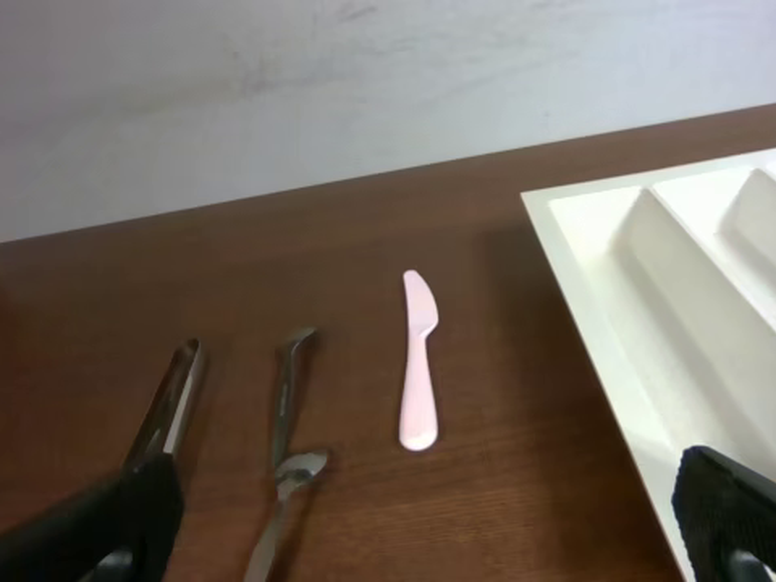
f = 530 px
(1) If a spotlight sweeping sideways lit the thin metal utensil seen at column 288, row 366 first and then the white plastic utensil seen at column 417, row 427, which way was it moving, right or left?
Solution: right
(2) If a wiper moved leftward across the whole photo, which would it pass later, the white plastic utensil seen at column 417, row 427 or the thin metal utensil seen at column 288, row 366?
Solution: the thin metal utensil
